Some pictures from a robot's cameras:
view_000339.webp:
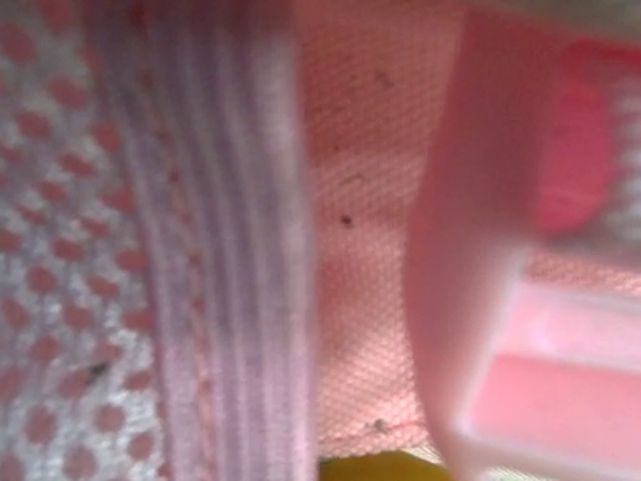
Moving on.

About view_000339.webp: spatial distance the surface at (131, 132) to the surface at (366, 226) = 1 inch
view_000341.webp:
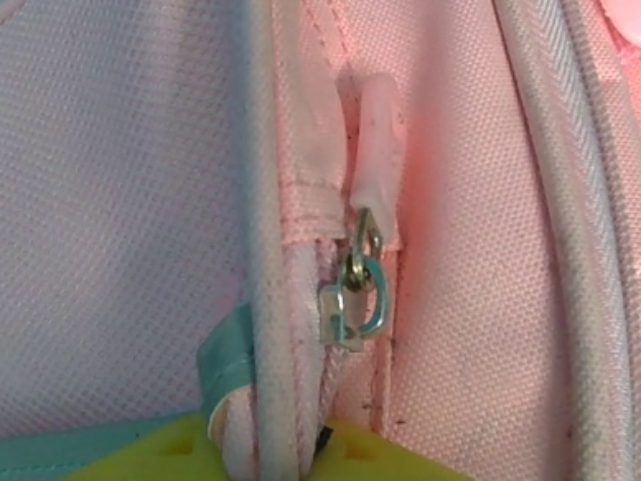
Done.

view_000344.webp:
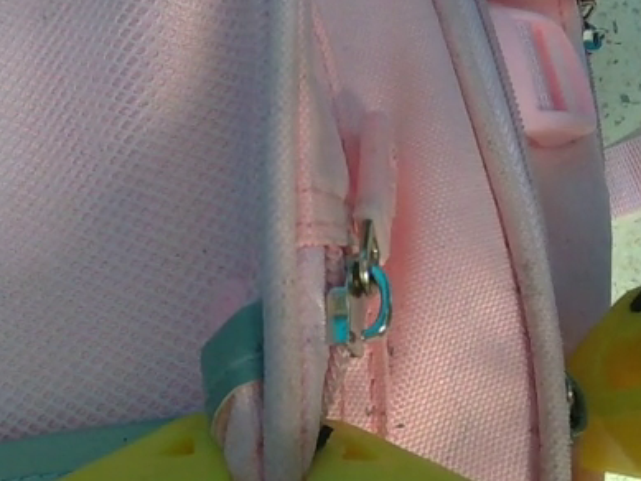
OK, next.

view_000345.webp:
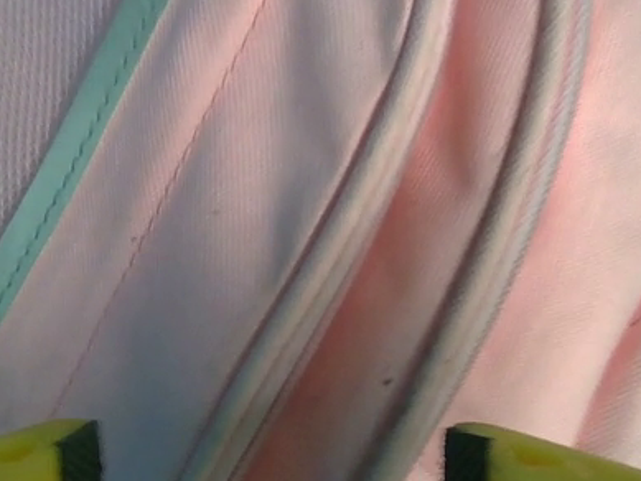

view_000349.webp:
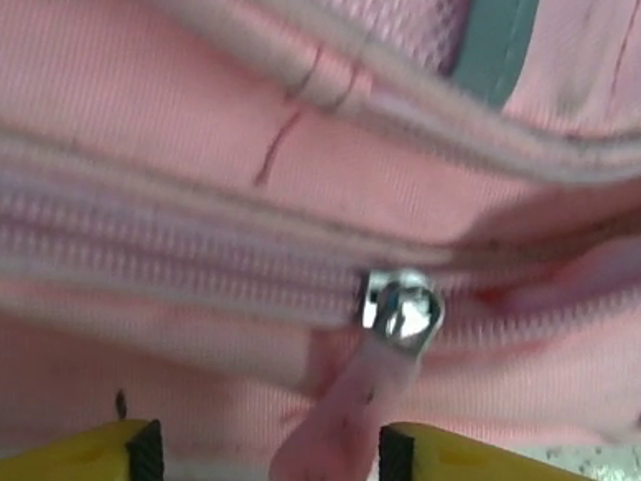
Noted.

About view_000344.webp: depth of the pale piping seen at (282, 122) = 4 inches
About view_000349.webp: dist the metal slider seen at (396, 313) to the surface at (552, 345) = 1 inch
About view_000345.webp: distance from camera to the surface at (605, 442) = 5 inches
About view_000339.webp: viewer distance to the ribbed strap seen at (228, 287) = 2 inches
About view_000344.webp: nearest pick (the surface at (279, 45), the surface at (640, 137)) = the surface at (279, 45)
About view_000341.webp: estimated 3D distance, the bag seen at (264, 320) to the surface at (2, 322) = 3 inches
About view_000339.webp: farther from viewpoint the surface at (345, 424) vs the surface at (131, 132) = the surface at (345, 424)
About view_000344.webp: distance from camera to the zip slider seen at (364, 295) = 4 inches
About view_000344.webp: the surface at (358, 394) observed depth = 4 inches
